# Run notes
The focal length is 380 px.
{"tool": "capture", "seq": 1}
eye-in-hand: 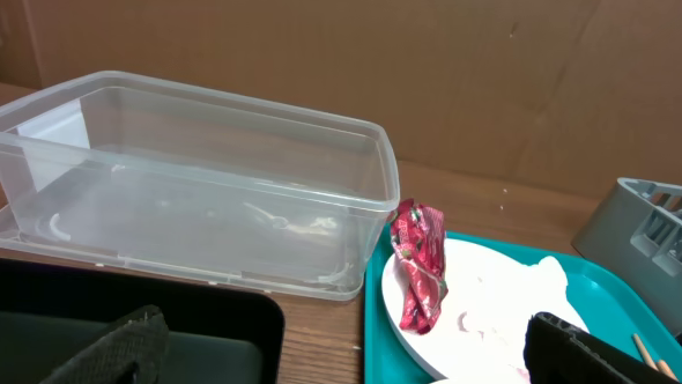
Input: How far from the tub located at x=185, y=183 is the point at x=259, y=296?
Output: About 0.095 meters.
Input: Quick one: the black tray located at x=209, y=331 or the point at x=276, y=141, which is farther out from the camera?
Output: The point at x=276, y=141.
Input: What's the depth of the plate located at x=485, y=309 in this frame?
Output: About 0.349 meters.
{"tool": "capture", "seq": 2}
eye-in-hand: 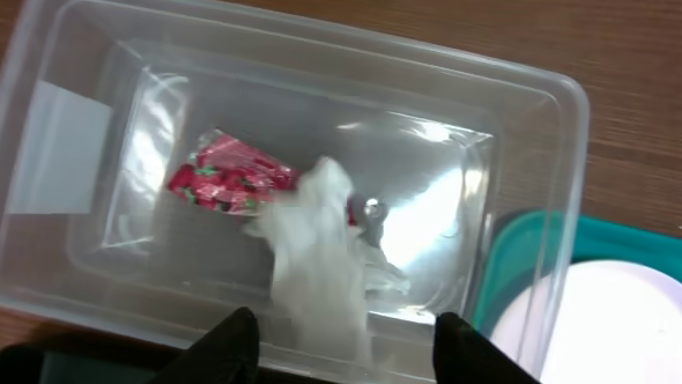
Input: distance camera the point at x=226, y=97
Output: About 0.305 meters.
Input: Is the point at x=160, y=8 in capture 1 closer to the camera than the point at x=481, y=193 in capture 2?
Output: No.
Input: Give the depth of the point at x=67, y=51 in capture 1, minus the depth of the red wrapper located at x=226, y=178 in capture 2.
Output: 0.303 meters.
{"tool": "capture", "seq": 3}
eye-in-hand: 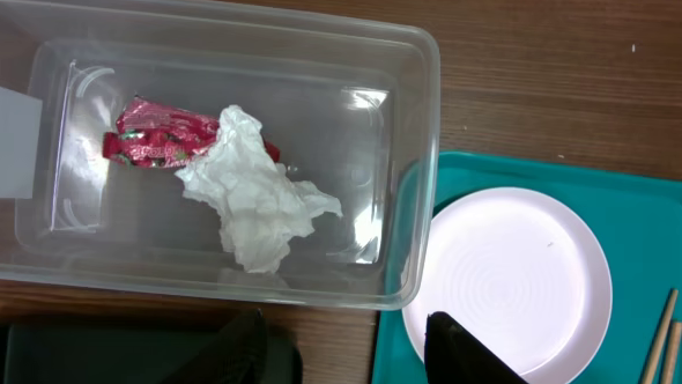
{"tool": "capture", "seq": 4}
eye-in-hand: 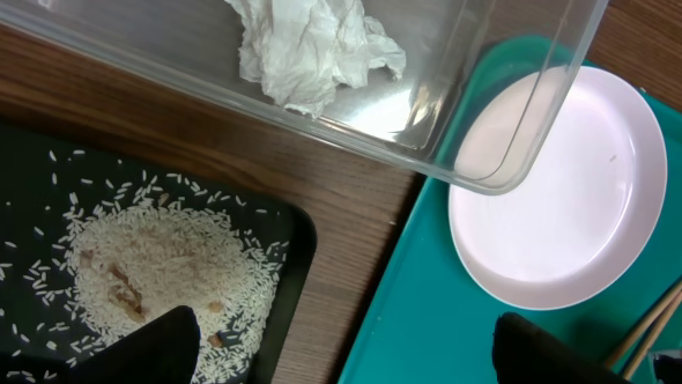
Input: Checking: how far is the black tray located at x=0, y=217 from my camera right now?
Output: About 0.231 meters.
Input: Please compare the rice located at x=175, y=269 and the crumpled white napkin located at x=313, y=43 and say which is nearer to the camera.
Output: The crumpled white napkin.
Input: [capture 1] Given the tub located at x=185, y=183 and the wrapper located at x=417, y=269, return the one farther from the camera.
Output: The wrapper.
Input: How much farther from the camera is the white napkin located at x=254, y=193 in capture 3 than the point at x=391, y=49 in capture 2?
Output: 0.088 meters.
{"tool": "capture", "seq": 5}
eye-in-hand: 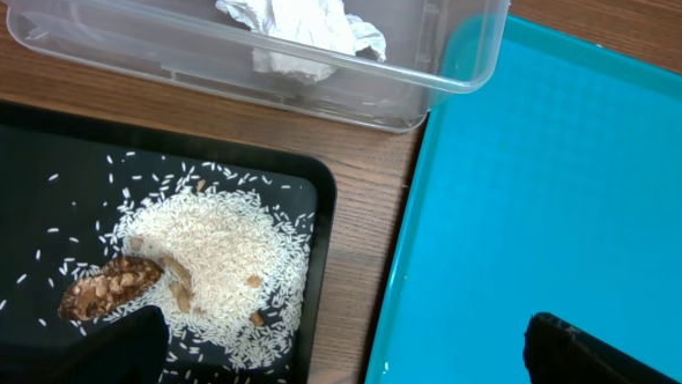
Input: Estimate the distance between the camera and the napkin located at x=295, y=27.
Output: About 0.268 meters.
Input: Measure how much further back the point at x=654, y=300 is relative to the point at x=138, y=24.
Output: About 0.114 meters.
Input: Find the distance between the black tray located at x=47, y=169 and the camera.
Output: About 0.271 meters.
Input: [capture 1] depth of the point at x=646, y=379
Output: About 0.061 meters.
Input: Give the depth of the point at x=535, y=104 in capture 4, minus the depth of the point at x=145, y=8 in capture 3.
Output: -0.061 meters.
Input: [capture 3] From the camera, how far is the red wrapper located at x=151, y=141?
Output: About 0.291 meters.
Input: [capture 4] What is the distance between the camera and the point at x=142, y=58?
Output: About 0.233 meters.
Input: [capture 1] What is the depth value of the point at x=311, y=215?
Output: About 0.283 meters.
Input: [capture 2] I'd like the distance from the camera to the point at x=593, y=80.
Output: About 0.302 meters.
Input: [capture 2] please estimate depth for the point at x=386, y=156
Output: About 0.301 meters.
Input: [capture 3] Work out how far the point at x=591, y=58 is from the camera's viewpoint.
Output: About 0.352 meters.
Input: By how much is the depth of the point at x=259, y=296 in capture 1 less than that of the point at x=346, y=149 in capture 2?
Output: 0.047 meters.
